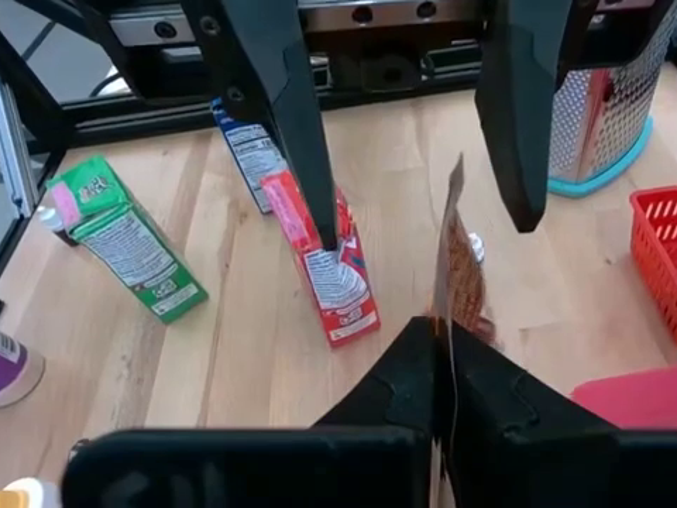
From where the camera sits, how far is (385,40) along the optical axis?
0.15 meters

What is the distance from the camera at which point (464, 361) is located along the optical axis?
3.08 inches

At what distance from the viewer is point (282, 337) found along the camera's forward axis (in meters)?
0.37

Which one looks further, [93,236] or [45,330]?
[45,330]

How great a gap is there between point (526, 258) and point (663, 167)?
169 millimetres

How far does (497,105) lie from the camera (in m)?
0.12

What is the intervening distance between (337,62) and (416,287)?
23.8cm

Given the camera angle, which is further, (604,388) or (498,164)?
(604,388)

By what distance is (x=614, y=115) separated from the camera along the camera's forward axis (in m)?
0.35

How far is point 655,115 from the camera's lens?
0.43m

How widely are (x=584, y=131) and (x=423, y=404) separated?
14.58 inches

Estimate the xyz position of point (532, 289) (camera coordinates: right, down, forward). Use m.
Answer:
(0.153, 0.028, 0.345)

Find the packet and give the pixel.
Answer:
(463, 275)

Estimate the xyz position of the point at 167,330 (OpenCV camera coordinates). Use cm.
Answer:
(-14.0, 6.4, 39.2)

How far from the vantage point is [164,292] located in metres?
0.37

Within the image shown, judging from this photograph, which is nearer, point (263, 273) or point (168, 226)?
point (263, 273)

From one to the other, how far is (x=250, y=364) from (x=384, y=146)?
0.26 m

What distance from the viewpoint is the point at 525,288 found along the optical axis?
0.35m
